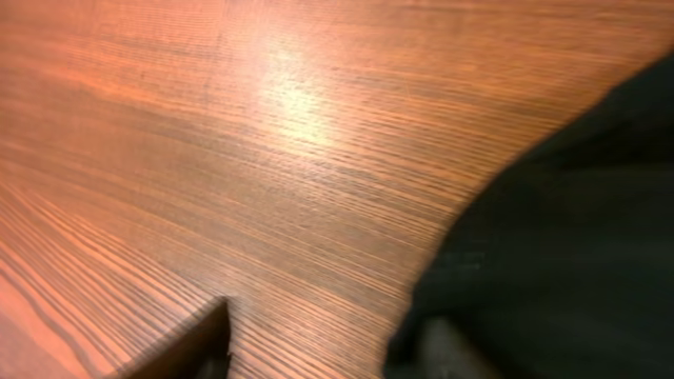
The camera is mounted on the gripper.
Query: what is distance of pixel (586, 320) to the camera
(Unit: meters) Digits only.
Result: 0.162
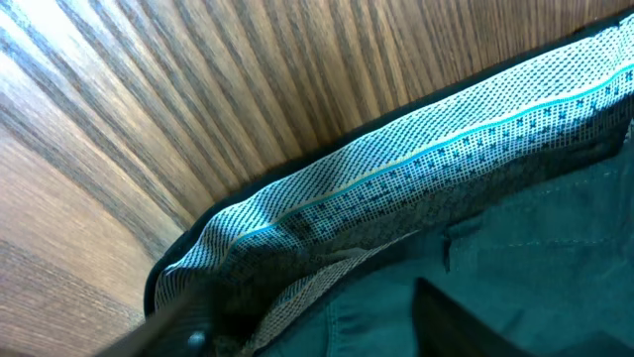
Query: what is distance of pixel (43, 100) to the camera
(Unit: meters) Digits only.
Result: 0.089
